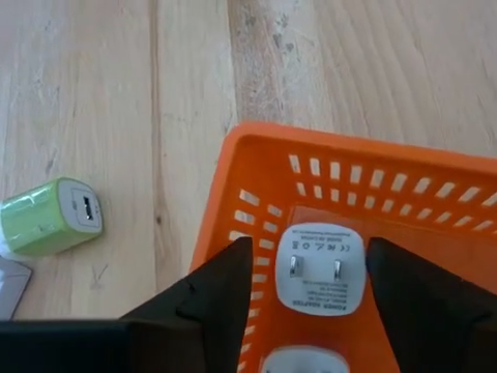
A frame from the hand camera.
If a tool sweeps the white power adapter located at (320, 258) rightward in the camera image, does the white power adapter located at (320, 258) get closer to the green adapter located at (46, 219)? No.
In photo terms, if a rope tied to the green adapter located at (46, 219) is pulled rightwards, does the green adapter located at (46, 219) move toward the centre or away from the centre? Toward the centre.
